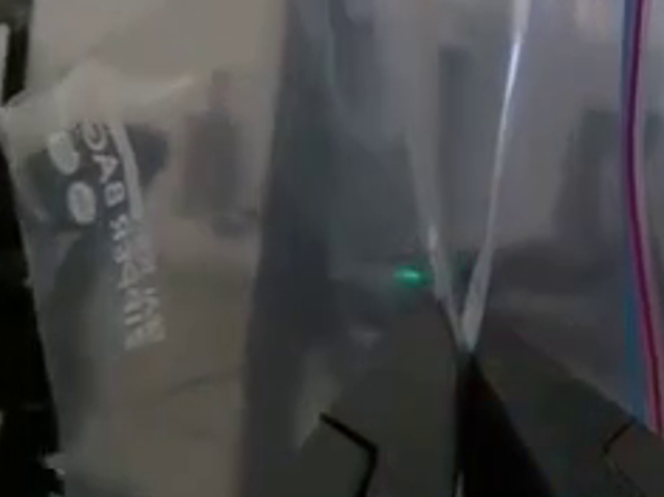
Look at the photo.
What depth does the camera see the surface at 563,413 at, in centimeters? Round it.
That's 7 centimeters.
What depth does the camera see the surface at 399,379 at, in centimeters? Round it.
That's 8 centimeters.
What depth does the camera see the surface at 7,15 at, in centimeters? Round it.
That's 530 centimeters.
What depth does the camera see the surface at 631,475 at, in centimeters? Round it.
That's 6 centimeters.
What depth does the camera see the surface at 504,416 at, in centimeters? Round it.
That's 8 centimeters.
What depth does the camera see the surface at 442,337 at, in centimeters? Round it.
That's 9 centimeters.
